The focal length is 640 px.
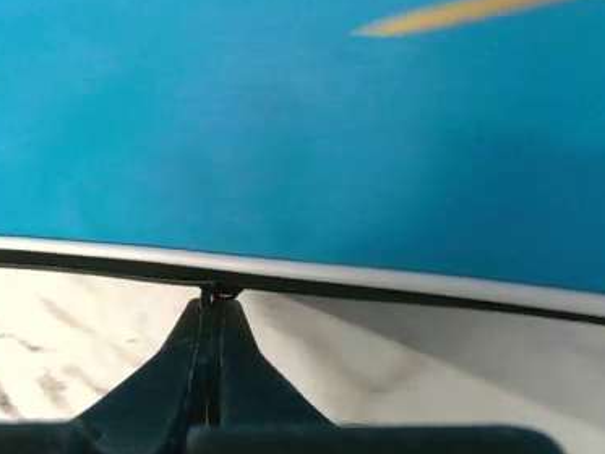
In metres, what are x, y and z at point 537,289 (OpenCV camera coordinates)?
(0.045, 0.012, 0.127)

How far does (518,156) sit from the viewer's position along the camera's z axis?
120mm

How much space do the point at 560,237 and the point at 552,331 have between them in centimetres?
2.1

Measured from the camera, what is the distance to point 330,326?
15.6cm

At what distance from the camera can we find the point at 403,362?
151 mm

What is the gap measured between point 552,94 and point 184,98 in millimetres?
74

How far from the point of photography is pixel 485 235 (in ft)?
0.41

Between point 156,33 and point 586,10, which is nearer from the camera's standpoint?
point 586,10

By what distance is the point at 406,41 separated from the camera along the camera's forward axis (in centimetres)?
12.0

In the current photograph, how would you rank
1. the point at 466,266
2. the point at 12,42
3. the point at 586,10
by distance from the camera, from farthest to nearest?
the point at 12,42 → the point at 466,266 → the point at 586,10

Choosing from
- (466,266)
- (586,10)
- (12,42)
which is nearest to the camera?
(586,10)

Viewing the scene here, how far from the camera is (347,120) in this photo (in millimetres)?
129

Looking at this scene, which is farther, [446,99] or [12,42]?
[12,42]

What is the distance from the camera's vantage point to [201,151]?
14.2cm

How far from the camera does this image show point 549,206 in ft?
0.40

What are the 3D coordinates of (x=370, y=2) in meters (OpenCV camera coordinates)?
(0.013, -0.042, 0.120)

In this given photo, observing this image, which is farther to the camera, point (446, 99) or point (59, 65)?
point (59, 65)

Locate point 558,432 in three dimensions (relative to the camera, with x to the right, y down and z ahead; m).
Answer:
(0.054, 0.044, 0.141)

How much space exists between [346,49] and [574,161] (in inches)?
1.83

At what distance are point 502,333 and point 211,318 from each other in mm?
60

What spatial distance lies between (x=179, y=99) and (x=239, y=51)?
18 millimetres

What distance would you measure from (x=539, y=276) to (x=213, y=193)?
0.07 meters

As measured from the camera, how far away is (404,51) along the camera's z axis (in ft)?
0.40
